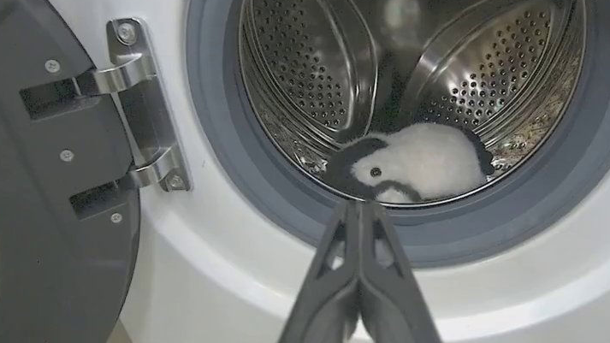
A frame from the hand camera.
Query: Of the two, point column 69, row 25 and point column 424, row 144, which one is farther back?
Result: point column 424, row 144
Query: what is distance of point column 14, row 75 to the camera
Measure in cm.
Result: 27.2
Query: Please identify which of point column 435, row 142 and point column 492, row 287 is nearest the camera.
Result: point column 492, row 287
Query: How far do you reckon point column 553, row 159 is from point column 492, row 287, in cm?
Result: 13.5
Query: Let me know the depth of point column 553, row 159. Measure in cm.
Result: 34.4
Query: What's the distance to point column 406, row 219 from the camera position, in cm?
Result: 43.5
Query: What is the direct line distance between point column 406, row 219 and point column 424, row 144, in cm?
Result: 14.2
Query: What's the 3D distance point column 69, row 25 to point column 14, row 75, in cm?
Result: 6.0
